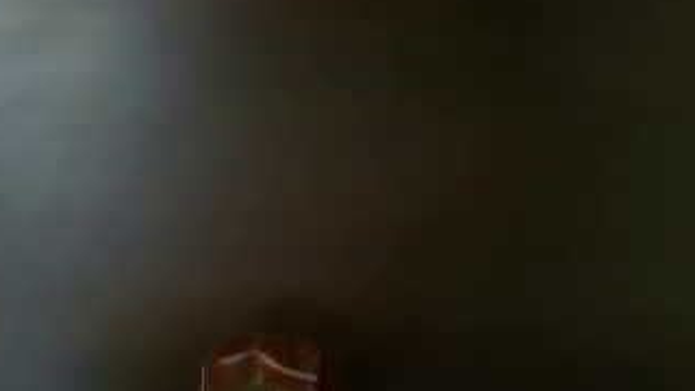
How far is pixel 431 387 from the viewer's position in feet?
0.33

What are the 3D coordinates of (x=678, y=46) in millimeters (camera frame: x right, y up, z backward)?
(40, 18, -95)

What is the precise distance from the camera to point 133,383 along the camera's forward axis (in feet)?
0.31

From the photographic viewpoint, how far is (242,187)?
0.296 feet

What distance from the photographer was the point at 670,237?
0.329 feet

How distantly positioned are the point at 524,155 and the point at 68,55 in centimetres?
5.8

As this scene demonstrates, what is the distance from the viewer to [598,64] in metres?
0.09

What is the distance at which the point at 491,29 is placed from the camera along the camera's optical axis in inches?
3.58

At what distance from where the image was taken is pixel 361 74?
0.09 m

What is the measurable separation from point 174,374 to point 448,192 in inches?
1.74

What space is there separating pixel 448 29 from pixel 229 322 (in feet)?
0.15

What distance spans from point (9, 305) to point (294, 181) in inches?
1.63

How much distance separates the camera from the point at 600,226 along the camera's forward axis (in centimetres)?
9.9

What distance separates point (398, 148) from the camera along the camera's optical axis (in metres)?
0.09

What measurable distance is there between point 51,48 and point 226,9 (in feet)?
0.07

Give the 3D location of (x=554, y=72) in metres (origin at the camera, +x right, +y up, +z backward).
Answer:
(0.025, 0.015, -0.093)

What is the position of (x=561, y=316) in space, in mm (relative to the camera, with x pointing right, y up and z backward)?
(29, -17, -101)
